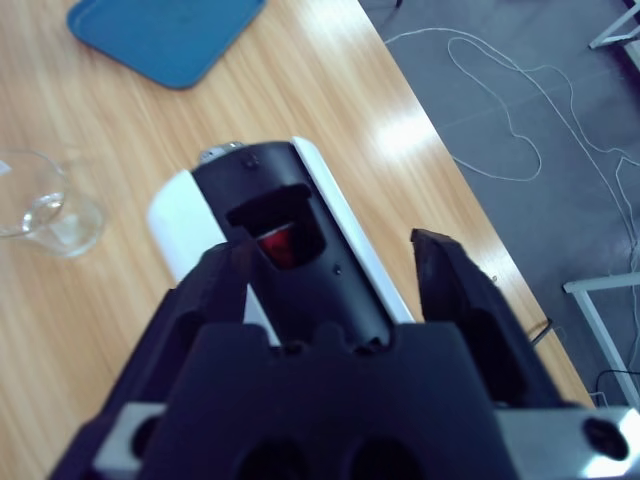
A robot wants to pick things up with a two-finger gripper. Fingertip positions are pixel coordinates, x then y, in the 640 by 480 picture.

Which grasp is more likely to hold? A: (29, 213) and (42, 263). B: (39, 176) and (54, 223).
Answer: A

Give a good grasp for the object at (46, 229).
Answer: [[16, 218], [84, 242]]

